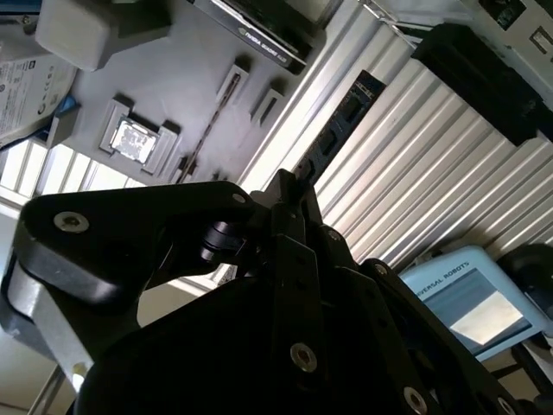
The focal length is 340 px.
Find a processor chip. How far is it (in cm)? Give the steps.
Pixel: (133, 140)
Edge pixels: (115, 131), (152, 150)
Apparent size = sqrt((152 - 115)^2 + (150 - 131)^2) = 42 px
Real size: about 3.7 cm
Depth = focal length * real size / apparent size = 340 * 3.7 / 42 = 30.0 cm
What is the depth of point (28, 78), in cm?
23.1
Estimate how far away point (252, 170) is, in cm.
35.7
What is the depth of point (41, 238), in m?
0.065
